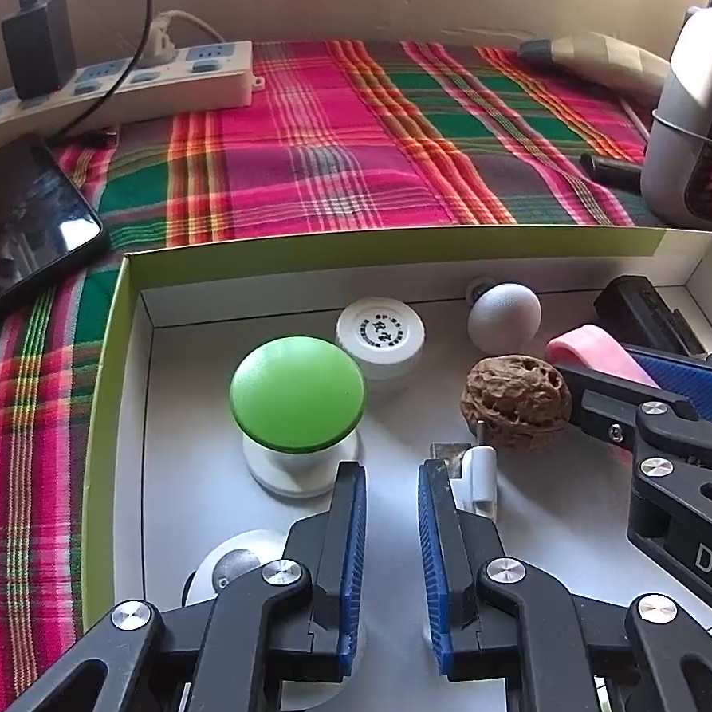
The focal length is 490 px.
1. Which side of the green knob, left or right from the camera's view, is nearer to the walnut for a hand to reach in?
Right
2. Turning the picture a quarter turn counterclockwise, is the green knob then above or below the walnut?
Below
